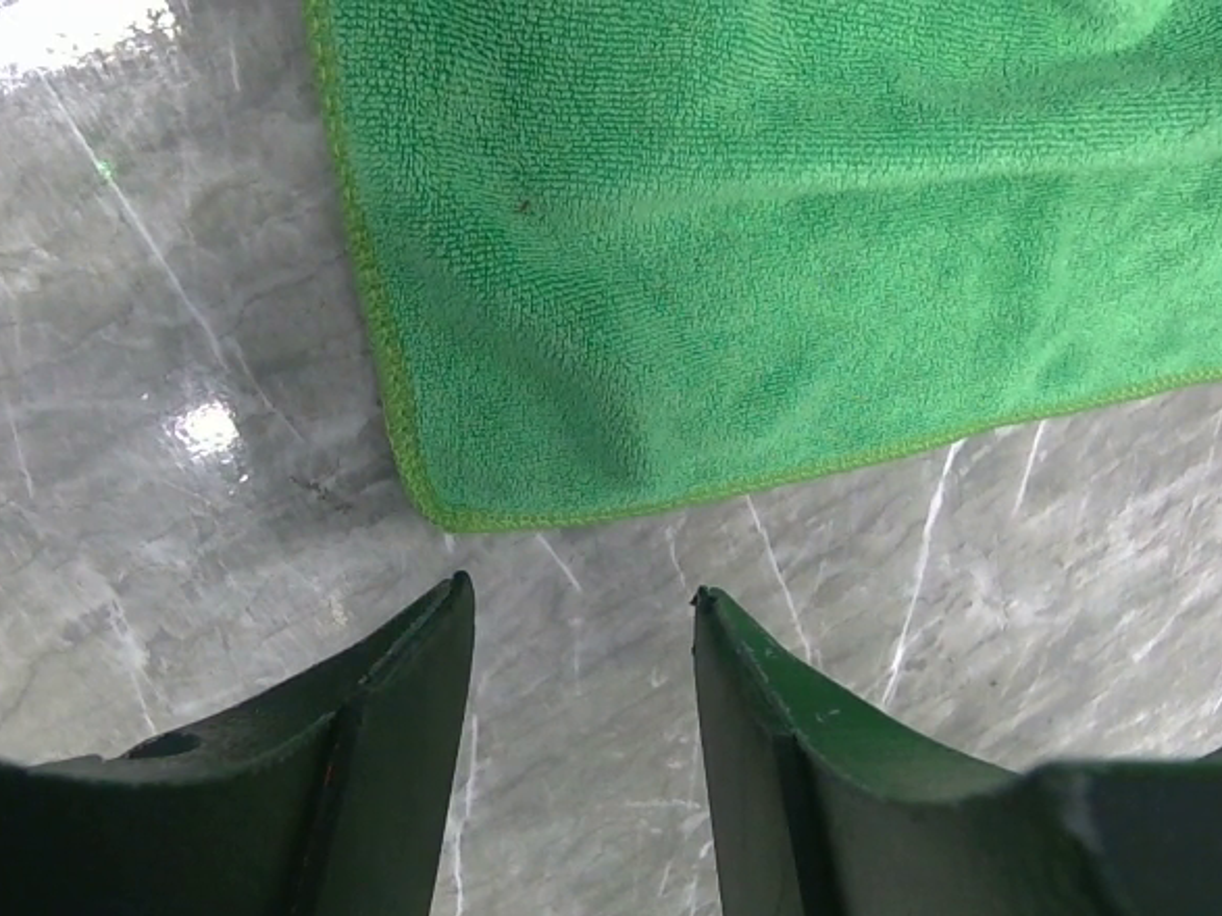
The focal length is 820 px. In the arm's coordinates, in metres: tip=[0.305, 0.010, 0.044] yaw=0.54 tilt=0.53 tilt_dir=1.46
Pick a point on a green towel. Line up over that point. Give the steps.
Green towel: pixel (690, 250)
Spot straight below the gripper: (538, 519)
Error right in the picture ≈ 0.032 m
Error up in the picture ≈ 0.055 m
Picture right, in the arm's axes = (cos(yaw), sin(yaw)) = (cos(0.54), sin(0.54)) = (0.858, 0.514)
Picture up, in the arm's axes = (-sin(yaw), cos(yaw)) = (-0.514, 0.858)
Move = error right × picture right + error up × picture up = 0.032 × (0.858, 0.514) + 0.055 × (-0.514, 0.858) = (-0.001, 0.064) m
New position = tip + move = (0.305, 0.010) + (-0.001, 0.064) = (0.304, 0.074) m
Distance to move = √((-0.001)² + 0.064²) = 0.064 m
Already lined up (within 0.02 m)? 0.064 ≥ 0.02, so no
